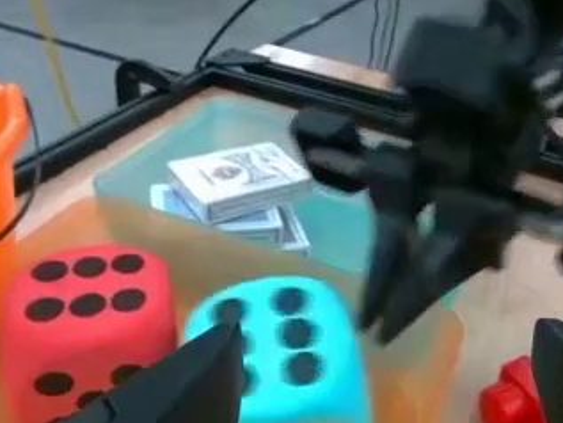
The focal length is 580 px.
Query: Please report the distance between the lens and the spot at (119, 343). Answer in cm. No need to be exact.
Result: 27 cm
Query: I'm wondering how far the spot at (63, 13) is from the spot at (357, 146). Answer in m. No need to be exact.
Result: 3.73 m
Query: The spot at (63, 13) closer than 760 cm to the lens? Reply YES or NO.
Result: YES
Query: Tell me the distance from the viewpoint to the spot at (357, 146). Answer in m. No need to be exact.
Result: 0.31 m
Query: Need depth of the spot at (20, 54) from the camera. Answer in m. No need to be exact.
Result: 3.00 m
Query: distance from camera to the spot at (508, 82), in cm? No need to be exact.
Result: 23 cm
